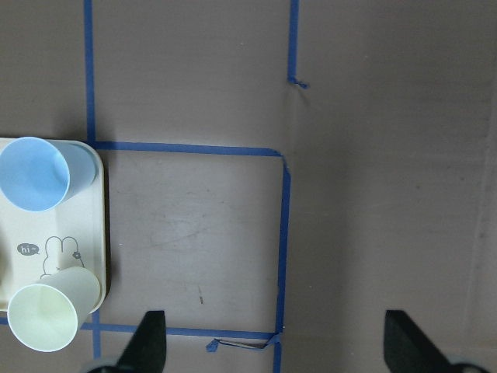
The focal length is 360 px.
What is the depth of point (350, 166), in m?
0.44
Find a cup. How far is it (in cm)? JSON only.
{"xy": [47, 311], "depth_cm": 44.1}
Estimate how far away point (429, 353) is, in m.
0.11
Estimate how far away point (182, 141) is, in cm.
43.9
